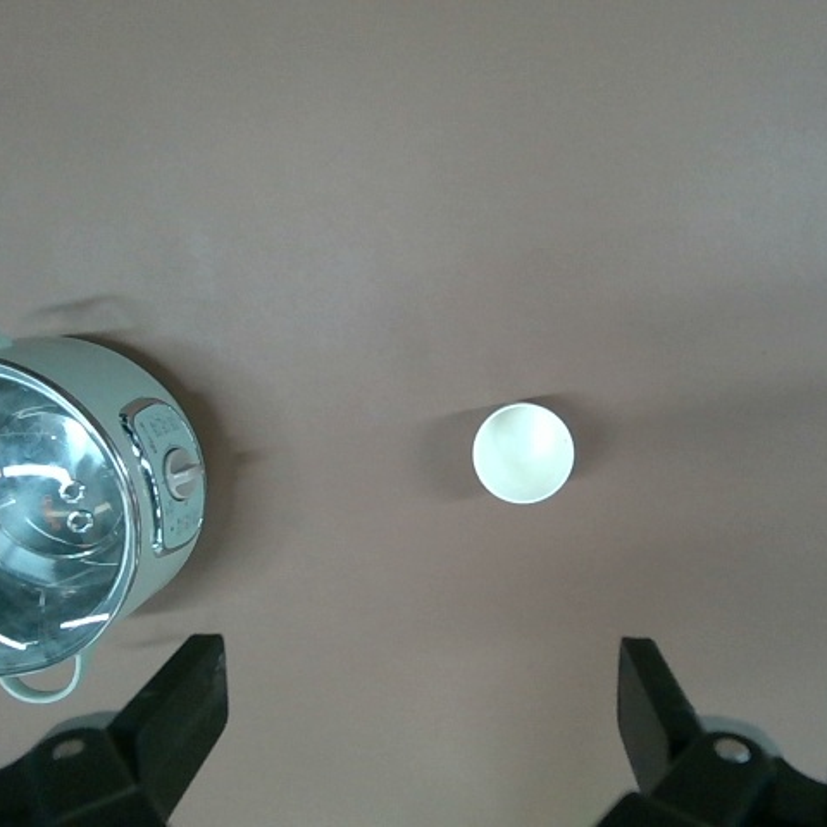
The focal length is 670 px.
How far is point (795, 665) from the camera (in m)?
0.62
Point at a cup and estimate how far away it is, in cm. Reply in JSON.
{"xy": [524, 443], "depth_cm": 51.7}
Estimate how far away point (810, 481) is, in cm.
59.0
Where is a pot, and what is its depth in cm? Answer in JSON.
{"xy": [57, 472], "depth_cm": 53.2}
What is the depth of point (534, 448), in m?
0.52
